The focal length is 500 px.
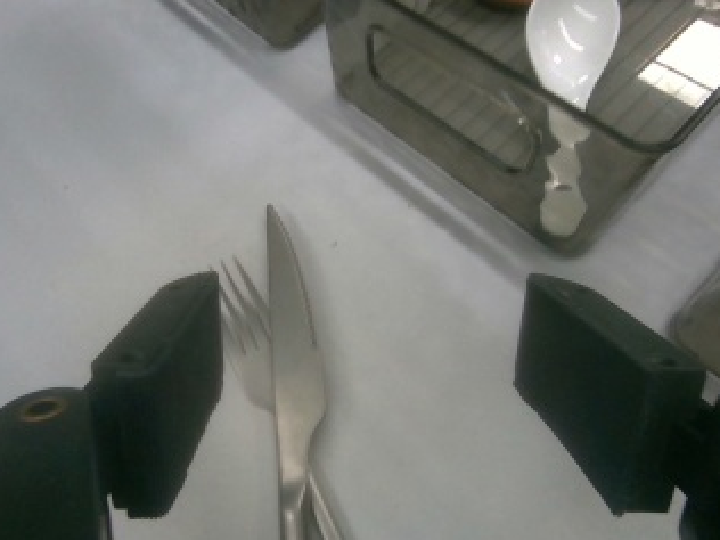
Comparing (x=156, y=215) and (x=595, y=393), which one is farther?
(x=156, y=215)

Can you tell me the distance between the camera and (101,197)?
0.248 m

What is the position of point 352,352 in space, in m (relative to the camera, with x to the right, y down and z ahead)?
(-0.004, 0.034, 0.207)

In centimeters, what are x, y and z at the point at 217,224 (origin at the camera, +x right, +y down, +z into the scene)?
(-6.9, -2.2, 23.6)

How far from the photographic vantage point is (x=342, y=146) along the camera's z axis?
0.250m

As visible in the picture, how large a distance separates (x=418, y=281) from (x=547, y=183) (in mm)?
65

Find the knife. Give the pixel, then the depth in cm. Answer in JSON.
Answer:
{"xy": [290, 329], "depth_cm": 20.4}

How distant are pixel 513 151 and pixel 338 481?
0.528 feet

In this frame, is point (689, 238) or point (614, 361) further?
point (689, 238)

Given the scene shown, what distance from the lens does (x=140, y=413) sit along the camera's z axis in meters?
0.065

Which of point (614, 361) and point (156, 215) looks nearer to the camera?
point (614, 361)

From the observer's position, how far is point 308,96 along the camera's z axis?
264mm

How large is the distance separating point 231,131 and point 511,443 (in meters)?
0.199

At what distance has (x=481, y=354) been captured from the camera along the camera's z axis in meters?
0.204

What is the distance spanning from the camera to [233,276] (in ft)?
0.736

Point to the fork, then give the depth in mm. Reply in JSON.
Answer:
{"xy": [244, 340], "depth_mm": 211}

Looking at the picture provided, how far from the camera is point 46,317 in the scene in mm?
222

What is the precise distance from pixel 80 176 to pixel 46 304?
0.236ft

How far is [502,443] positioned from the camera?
0.622ft
